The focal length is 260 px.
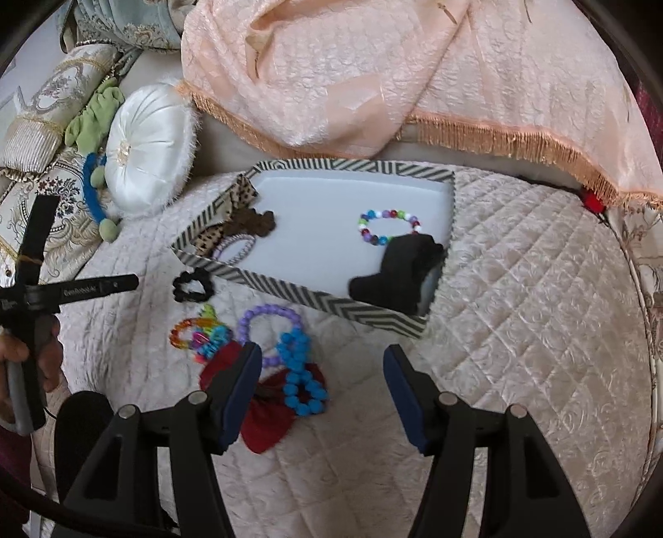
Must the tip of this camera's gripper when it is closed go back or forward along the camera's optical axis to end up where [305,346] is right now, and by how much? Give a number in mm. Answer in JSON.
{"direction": "forward", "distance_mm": 70}

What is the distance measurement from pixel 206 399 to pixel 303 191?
349 millimetres

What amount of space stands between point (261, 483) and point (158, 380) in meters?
0.156

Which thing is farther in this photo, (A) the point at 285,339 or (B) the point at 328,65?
(B) the point at 328,65

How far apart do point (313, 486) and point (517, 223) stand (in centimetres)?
35.2

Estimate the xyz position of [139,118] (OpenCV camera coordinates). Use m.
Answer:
(-0.425, -0.387, 0.387)

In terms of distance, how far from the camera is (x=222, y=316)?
0.844 ft

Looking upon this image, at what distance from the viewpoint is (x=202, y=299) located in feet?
0.886

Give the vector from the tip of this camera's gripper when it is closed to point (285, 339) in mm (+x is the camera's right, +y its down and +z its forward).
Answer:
(-30, 10, 78)

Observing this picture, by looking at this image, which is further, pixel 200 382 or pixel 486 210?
pixel 486 210

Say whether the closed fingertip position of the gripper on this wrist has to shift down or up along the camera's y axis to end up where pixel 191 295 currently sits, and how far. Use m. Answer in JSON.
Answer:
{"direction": "up", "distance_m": 0.022}

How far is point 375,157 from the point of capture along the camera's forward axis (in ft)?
1.320

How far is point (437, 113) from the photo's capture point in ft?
0.950

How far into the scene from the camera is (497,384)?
151 mm

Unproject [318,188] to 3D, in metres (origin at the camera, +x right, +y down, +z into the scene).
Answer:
(-0.004, -0.144, 0.367)

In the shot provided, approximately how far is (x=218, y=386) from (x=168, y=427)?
2.5cm

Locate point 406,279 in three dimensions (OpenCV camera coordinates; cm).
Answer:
(6.3, -0.3, 18.1)

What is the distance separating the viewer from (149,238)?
17.15 inches

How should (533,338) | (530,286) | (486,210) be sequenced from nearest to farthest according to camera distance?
(533,338)
(530,286)
(486,210)

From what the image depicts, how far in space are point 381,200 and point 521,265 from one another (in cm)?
19.5

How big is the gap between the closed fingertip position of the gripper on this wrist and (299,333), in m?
0.083

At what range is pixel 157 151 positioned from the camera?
41.8 centimetres

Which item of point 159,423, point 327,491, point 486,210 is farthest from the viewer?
point 486,210

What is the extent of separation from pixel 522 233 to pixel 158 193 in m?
0.676

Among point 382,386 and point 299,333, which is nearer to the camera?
point 382,386

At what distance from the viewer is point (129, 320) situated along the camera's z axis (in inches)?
11.39

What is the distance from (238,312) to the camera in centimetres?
25.7
